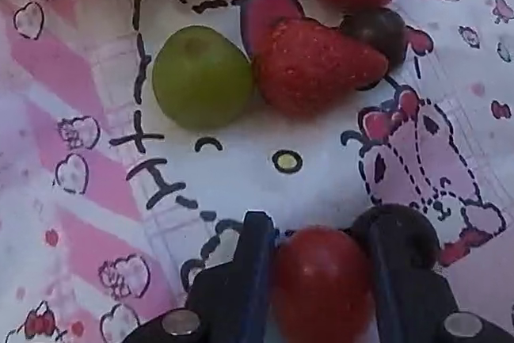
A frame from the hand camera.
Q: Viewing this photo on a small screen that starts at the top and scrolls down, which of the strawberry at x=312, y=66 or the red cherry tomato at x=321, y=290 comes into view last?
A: the red cherry tomato
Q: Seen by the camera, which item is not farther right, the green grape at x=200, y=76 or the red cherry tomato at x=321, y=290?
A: the green grape
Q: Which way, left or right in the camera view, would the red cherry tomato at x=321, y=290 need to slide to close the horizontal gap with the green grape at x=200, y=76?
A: left
